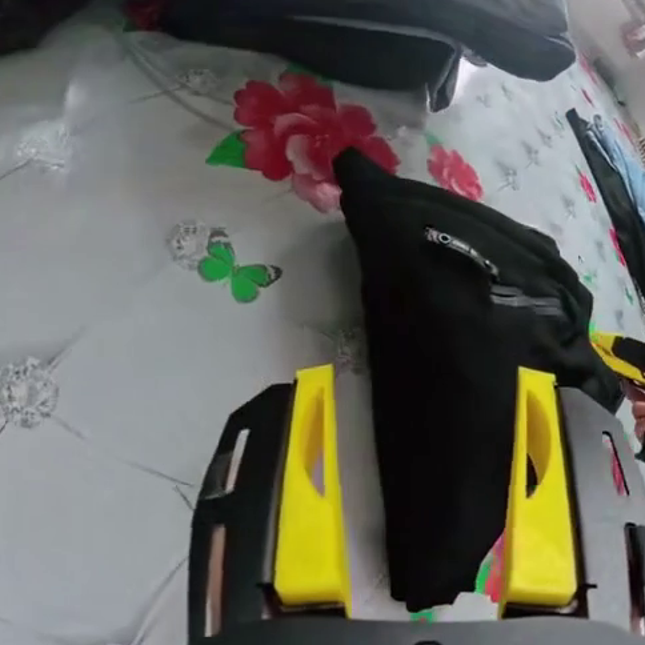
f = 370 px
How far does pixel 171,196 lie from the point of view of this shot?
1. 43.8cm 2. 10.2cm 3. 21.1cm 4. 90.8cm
3
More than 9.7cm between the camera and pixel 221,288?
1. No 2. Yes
2
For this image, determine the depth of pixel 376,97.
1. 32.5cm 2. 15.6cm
1
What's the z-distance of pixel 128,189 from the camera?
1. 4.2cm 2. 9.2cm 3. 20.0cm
3
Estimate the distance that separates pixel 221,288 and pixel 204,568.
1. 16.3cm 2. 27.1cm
1
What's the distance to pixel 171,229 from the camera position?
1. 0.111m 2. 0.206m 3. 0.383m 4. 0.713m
2
